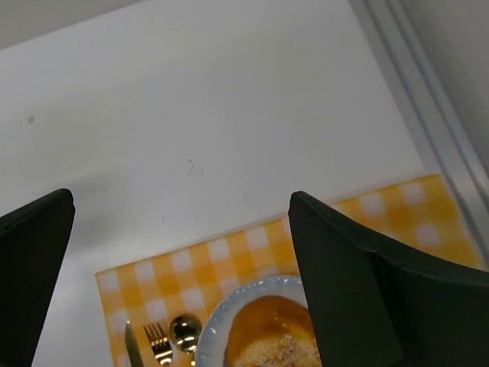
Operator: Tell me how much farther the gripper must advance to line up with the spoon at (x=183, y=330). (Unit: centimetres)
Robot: 4.7 centimetres
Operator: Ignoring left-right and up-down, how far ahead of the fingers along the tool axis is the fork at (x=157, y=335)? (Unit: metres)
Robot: 0.045 metres
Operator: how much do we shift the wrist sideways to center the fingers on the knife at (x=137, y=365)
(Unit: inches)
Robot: left 2.6 inches
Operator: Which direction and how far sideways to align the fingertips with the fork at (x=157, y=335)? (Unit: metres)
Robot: left 0.041 metres
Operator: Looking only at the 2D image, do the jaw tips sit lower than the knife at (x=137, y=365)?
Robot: no
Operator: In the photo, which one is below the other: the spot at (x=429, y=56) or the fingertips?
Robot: the fingertips
